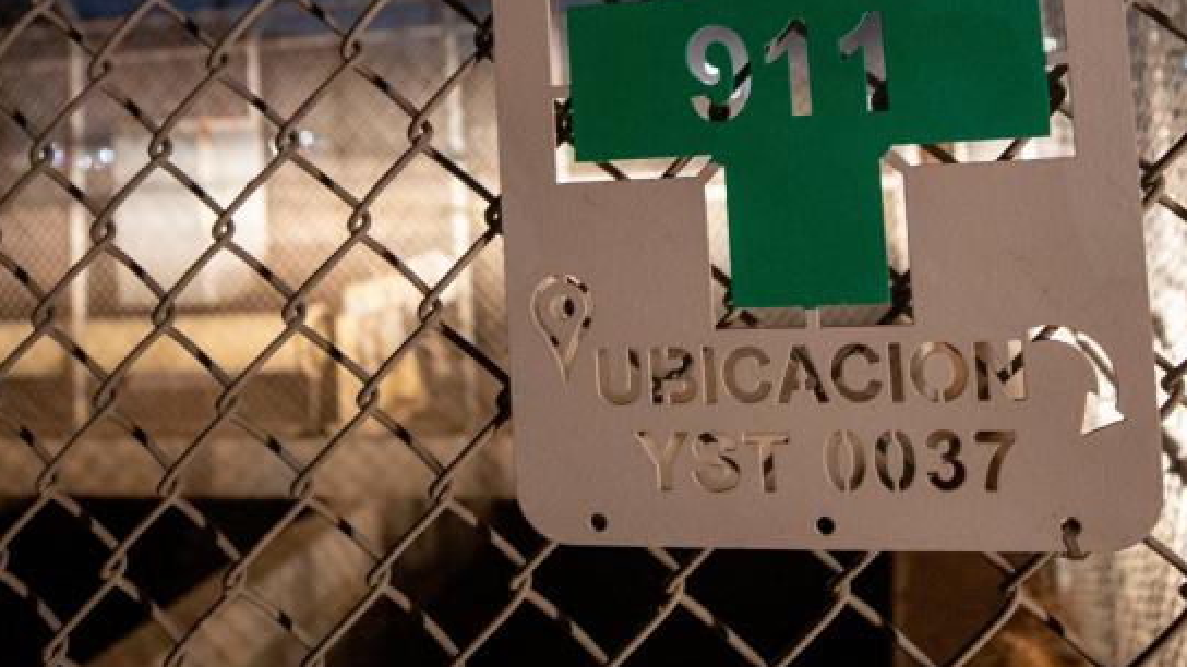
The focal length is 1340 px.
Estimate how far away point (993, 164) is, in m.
0.617
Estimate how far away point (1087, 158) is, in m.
0.613
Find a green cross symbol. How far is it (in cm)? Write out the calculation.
Pixel: (804, 66)
Opposite edges: (572, 101), (1039, 31)
Size in the image = sqrt((1039 - 572)^2 + (101 - 31)^2) = 472 px
Real size: about 22.5 cm
Distance = focal length * real size / size in the image = 1340 * 22.5 / 472 = 63.9 cm
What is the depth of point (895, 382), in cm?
62.9
